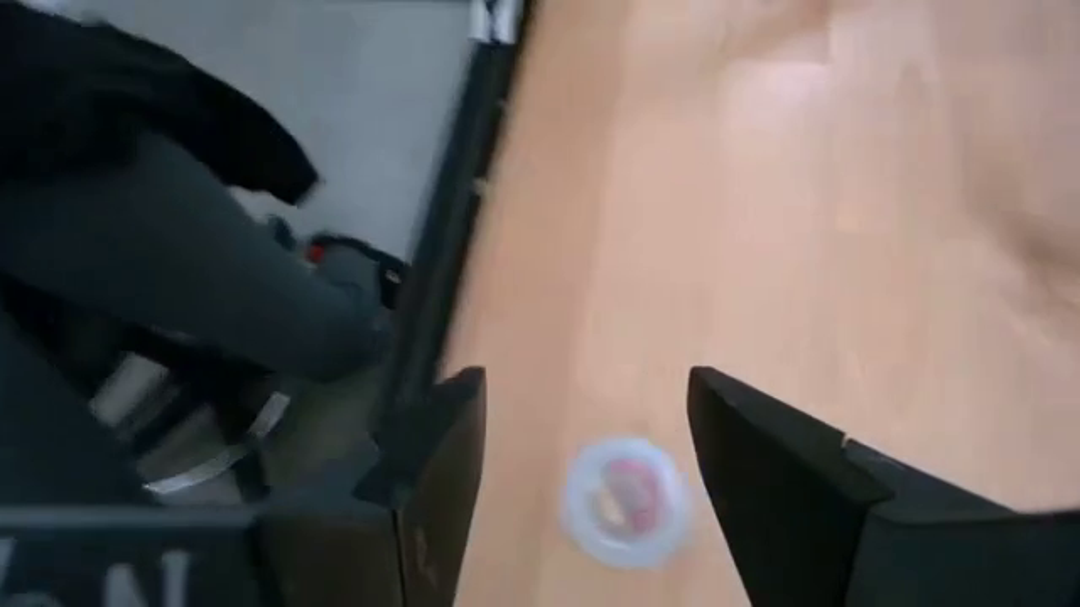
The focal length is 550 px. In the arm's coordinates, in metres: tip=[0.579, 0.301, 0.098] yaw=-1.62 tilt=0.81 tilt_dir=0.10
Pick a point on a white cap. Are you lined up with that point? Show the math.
White cap: at (625, 503)
Going straight down, the gripper lands at: (612, 471)
Offset right in the picture ≈ 0.005 m
Offset up in the picture ≈ -0.011 m
Picture right, in the arm's axes = (cos(yaw), sin(yaw)) = (cos(-1.62), sin(-1.62)) = (-0.049, -0.999)
Picture up, in the arm's axes = (-sin(yaw), cos(yaw)) = (0.999, -0.049)
Move = offset right × picture right + offset up × picture up = 0.005 × (-0.049, -0.999) + (-0.011) × (0.999, -0.049) = (-0.011, -0.004) m
New position = tip + move = (0.579, 0.301) + (-0.011, -0.004) = (0.568, 0.297) m
Length of the move = √((-0.011)² + (-0.004)²) = 0.012 m
Lined up (within 0.02 m)? 0.012 < 0.02, so yes
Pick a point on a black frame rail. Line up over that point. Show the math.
Black frame rail: at (449, 220)
Going straight down, the gripper lands at: (612, 471)
Offset right in the picture ≈ -0.065 m
Offset up in the picture ≈ 0.106 m
Picture right, in the arm's axes = (cos(yaw), sin(yaw)) = (cos(-1.62), sin(-1.62)) = (-0.049, -0.999)
Picture up, in the arm's axes = (-sin(yaw), cos(yaw)) = (0.999, -0.049)
Move = offset right × picture right + offset up × picture up = -0.065 × (-0.049, -0.999) + 0.106 × (0.999, -0.049) = (0.109, 0.060) m
New position = tip + move = (0.579, 0.301) + (0.109, 0.060) = (0.688, 0.361) m
Length of the move = √(0.109² + 0.060²) = 0.124 m
Lined up already (within 0.02 m)? 0.124 ≥ 0.02, so no
